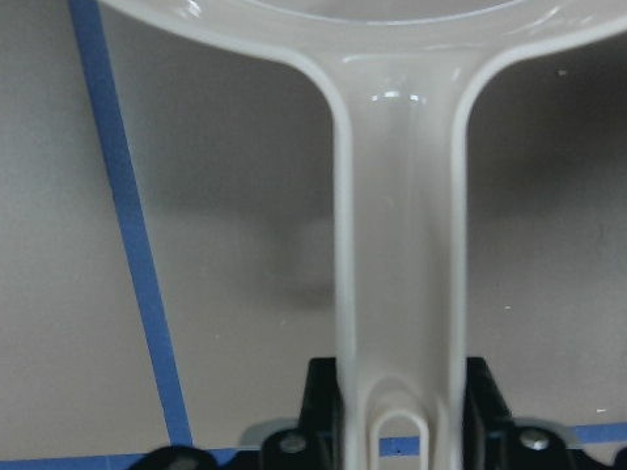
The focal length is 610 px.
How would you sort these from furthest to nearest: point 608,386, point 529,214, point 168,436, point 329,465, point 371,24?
point 168,436 → point 608,386 → point 529,214 → point 371,24 → point 329,465

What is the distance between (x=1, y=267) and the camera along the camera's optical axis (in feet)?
0.81

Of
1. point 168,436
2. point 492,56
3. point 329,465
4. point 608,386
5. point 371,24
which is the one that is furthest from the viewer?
point 168,436

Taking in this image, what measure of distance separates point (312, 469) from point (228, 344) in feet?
0.51

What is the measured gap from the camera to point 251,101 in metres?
0.22

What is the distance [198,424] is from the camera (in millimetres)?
266

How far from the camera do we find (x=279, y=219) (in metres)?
0.23

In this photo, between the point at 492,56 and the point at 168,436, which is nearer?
the point at 492,56

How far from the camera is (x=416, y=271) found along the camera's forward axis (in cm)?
16.2

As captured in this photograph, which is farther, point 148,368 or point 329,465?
point 148,368

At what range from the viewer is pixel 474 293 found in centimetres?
23.5

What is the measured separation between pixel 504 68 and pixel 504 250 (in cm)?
6.7

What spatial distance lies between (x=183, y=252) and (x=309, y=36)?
96 millimetres

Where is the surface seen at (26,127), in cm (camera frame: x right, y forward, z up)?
(-10.2, 22.6, 3.8)

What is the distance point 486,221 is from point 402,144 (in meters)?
0.08

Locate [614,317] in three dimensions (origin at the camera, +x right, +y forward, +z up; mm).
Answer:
(119, 235, -33)

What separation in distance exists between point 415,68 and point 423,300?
0.06 m

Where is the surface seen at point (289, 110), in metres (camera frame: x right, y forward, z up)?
(-0.008, 0.216, 0.044)

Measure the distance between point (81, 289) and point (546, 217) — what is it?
0.595ft

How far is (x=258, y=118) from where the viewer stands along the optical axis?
218 mm

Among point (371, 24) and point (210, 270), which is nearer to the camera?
point (371, 24)

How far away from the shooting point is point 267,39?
6.97 inches

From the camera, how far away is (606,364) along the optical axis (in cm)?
24.2
